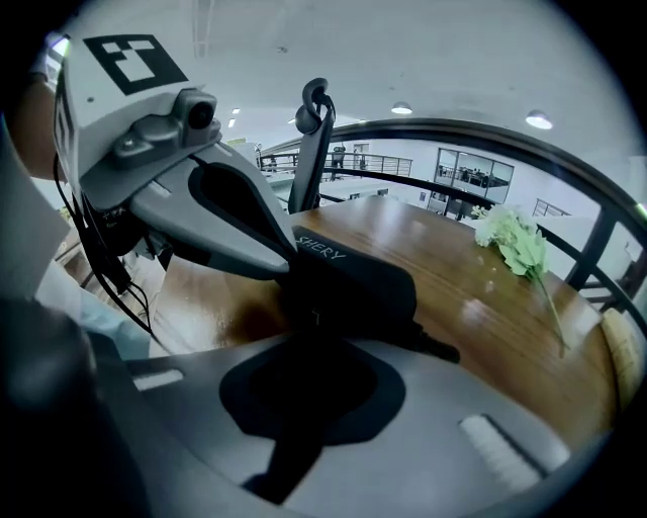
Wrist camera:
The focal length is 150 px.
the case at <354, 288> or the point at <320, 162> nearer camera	case at <354, 288>
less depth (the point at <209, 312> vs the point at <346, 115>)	point at <209, 312>
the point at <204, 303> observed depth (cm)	14.3
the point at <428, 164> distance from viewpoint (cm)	444.6
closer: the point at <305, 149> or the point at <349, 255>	point at <349, 255>
